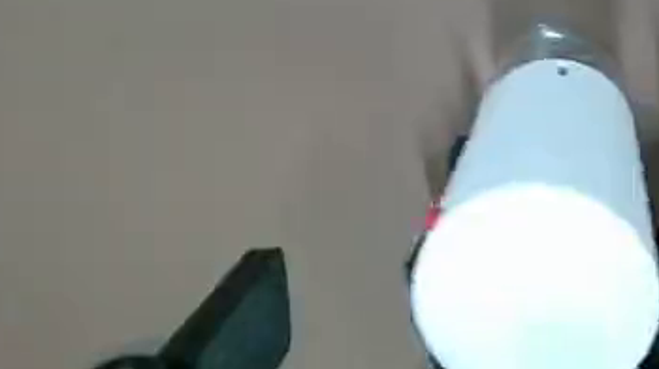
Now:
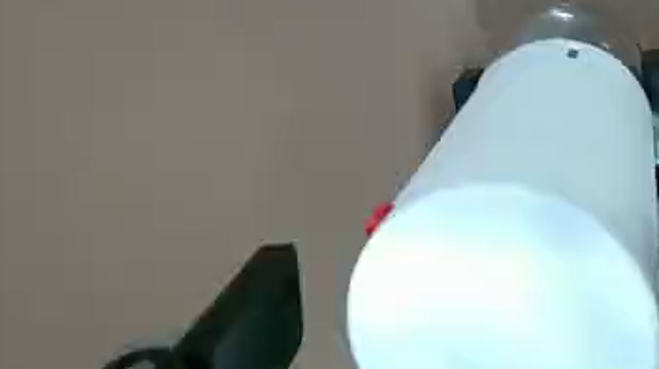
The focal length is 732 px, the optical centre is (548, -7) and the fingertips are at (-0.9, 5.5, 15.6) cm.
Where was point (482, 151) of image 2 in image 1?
[507, 157]
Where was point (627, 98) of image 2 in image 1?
[613, 107]
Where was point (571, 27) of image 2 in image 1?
[559, 48]
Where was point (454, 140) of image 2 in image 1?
[479, 149]
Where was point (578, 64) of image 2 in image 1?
[569, 81]
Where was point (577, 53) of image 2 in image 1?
[566, 71]
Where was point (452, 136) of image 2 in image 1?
[476, 146]
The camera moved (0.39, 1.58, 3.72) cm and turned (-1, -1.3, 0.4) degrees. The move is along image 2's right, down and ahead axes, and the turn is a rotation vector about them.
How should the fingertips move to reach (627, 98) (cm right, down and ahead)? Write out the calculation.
In image 1: (613, 107)
Lens distortion: small
Without the rotation = (613, 107) rotated by (1, 1.3, -0.4) degrees = (630, 94)
Parallax in y = 94 − 98 = -4 px, too small to triangulate
Depth by eye ≈ 20.8 cm
Right of the camera = (x − centre x) × depth ÷ focal length = (627 − 548) × 20.8 ÷ 732 = 2.2 cm
Down from the camera = (y − centre y) × depth ÷ focal length = (98 − (-7)) × 20.8 ÷ 732 = 3.0 cm
From the fingertips = (right, down, depth) − fingertips = (2.2, 3.0, 20.8) − (-0.9, 5.5, 15.6) = (3.1, -2.5, 5.2) cm
Between the fingers? no
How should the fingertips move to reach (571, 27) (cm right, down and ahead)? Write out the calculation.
In image 1: (559, 48)
Lens distortion: small
Without the rotation = (559, 48) rotated by (1, 1.3, -0.4) degrees = (576, 35)
Parallax in y = 35 − 27 = 8 px, too small to triangulate
Depth by eye ≈ 29.6 cm
Right of the camera = (x − centre x) × depth ÷ focal length = (571 − 548) × 29.6 ÷ 732 = 0.9 cm
Down from the camera = (y − centre y) × depth ÷ focal length = (27 − (-7)) × 29.6 ÷ 732 = 1.4 cm
From the fingertips = (right, down, depth) − fingertips = (0.9, 1.4, 29.6) − (-0.9, 5.5, 15.6) = (1.8, -4.1, 14.0) cm
Between the fingers? no
